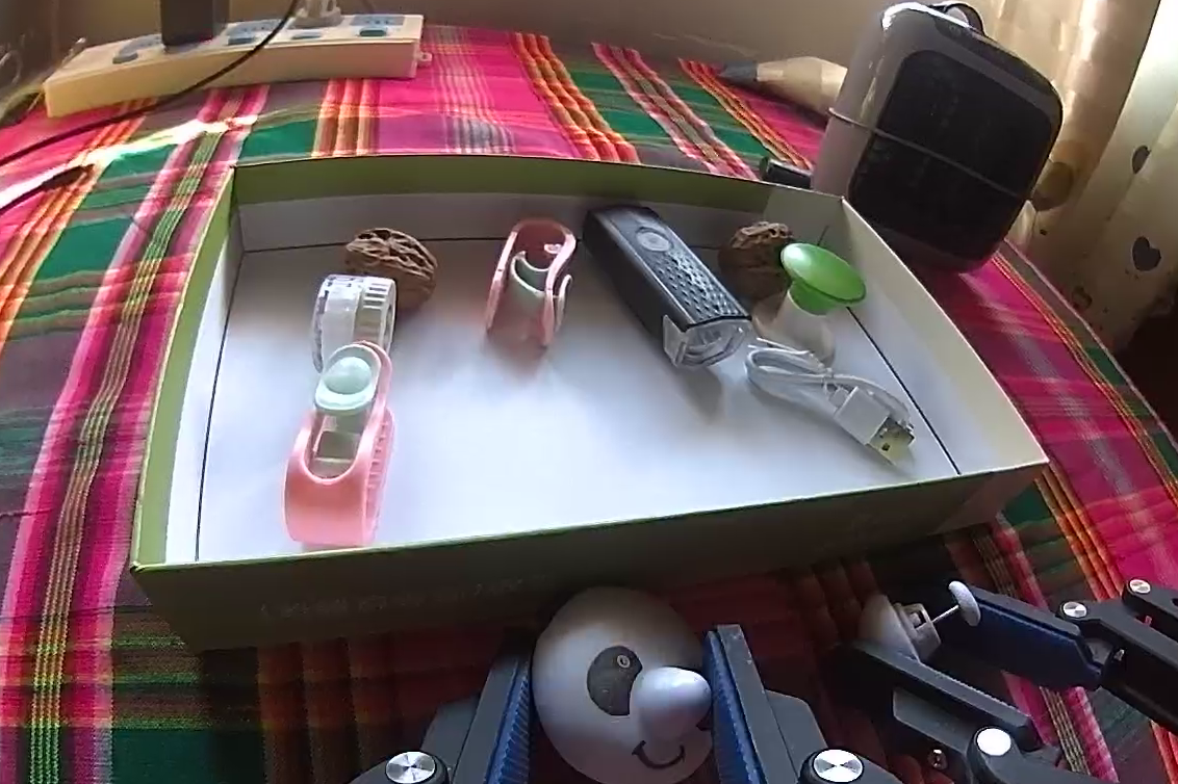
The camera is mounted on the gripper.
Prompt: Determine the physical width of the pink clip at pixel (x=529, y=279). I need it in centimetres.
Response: 2.3

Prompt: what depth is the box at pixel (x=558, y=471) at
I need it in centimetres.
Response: 16.4

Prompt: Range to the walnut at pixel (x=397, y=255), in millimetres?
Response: 166

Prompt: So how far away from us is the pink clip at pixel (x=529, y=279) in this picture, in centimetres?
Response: 19.0

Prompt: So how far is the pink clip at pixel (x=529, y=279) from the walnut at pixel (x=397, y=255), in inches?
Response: 1.7

